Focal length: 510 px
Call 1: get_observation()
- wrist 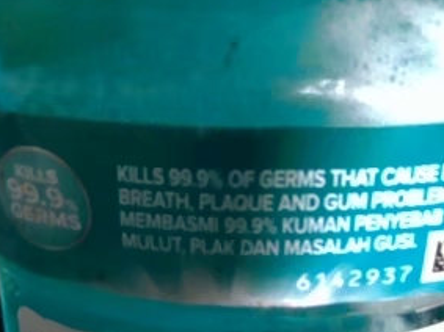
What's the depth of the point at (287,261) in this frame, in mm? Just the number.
53
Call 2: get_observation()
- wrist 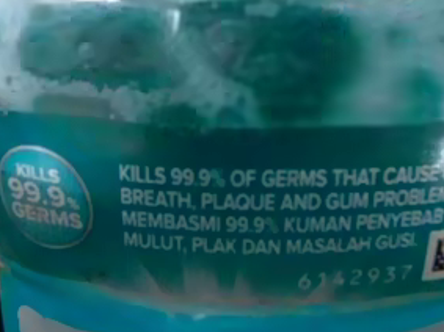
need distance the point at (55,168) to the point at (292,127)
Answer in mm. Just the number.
26
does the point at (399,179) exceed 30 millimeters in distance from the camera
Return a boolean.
true
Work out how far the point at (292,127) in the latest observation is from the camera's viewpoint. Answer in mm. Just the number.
50
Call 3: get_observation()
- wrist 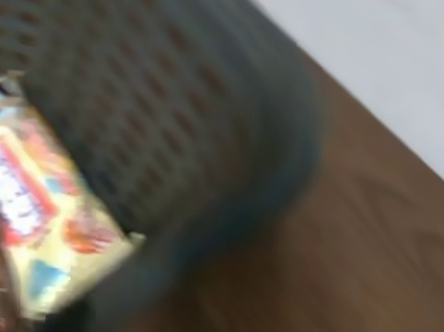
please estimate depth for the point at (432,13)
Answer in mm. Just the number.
541
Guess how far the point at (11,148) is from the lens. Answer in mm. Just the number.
407
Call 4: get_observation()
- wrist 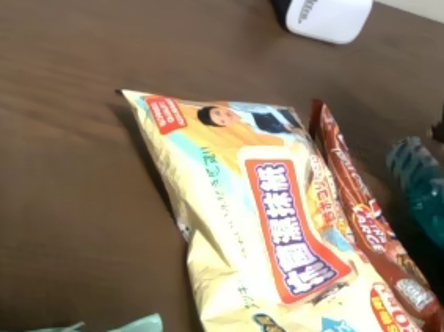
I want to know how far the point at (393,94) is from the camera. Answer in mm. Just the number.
497
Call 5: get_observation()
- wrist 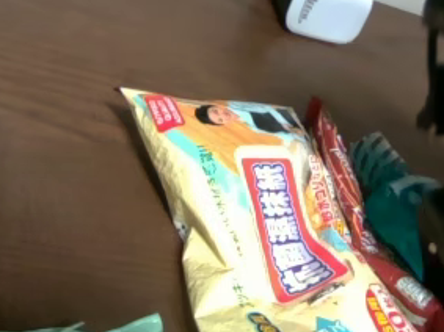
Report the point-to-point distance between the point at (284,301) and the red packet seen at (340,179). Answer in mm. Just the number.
100
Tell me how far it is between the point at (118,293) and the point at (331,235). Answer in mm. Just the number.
121
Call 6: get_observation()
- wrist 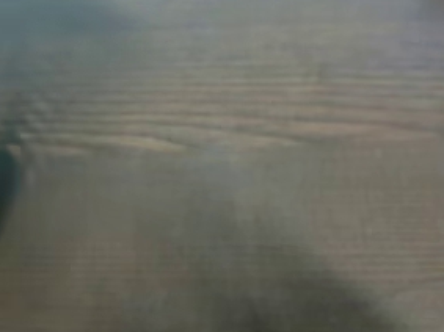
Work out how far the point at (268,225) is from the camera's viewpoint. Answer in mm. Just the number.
276
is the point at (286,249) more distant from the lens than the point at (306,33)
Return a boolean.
false
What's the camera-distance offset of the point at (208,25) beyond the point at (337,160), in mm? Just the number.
106
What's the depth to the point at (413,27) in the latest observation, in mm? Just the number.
392
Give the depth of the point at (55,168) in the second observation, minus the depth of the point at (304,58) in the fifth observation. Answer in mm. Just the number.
-422
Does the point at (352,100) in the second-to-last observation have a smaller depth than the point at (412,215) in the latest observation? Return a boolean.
false
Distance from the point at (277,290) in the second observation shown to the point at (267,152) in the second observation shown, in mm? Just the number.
15
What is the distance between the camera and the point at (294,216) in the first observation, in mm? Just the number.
52
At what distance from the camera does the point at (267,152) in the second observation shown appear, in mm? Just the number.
50
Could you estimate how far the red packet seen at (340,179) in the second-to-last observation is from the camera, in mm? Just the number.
324
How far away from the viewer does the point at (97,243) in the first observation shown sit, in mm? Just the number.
55
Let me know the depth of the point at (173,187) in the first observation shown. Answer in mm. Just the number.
51
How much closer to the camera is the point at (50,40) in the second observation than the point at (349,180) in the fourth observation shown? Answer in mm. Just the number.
268
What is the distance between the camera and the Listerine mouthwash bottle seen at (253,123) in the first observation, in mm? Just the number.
49
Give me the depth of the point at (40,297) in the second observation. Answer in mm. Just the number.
62
